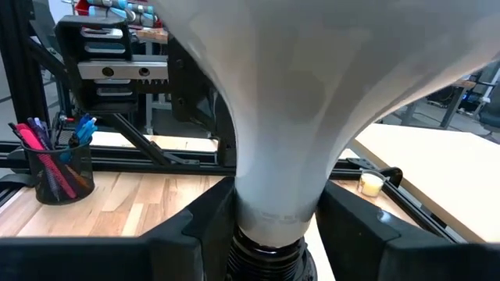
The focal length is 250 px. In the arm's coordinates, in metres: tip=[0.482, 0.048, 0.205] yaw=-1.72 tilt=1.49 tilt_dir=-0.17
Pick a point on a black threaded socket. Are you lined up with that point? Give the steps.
Black threaded socket: at (266, 258)
Spot straight below the gripper: below the image
Offset right in the image: about -0.002 m
Offset up in the image: about -0.022 m (measured parallel to the ground, though from here the point appears above the landing spot)
Image right, in the arm's axes = (cos(yaw), sin(yaw)) = (cos(-1.72), sin(-1.72)) = (-0.149, -0.989)
Image up, in the arm's axes = (-sin(yaw), cos(yaw)) = (0.989, -0.149)
Move = offset right * image right + offset up * image up = -0.002 * (-0.149, -0.989) + (-0.022) * (0.989, -0.149) = (-0.021, 0.005) m
Target = tip + move = (0.482, 0.048) + (-0.021, 0.005) = (0.461, 0.053) m
Length of the move = sqrt((-0.021)^2 + 0.005^2) = 0.022 m
Lined up (within 0.02 m)? 0.022 >= 0.02, so no
